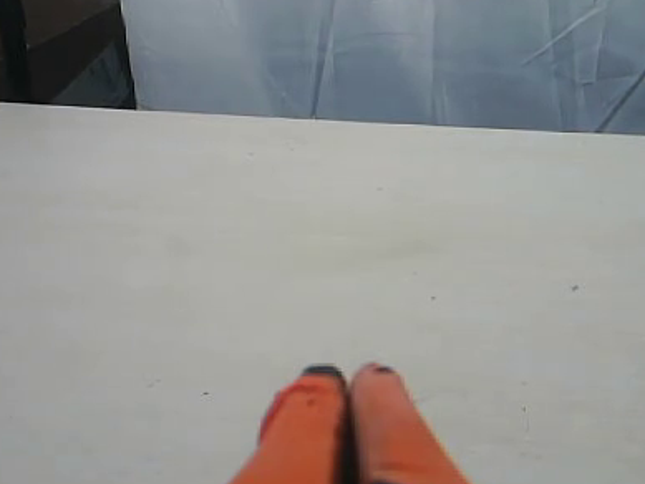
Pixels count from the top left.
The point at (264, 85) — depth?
Somewhere near 81.8cm.
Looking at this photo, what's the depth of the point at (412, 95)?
The depth is 80.9cm.
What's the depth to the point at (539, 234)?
Its depth is about 53.4cm.
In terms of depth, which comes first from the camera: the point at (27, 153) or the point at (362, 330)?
The point at (362, 330).
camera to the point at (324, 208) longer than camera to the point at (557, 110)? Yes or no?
No.
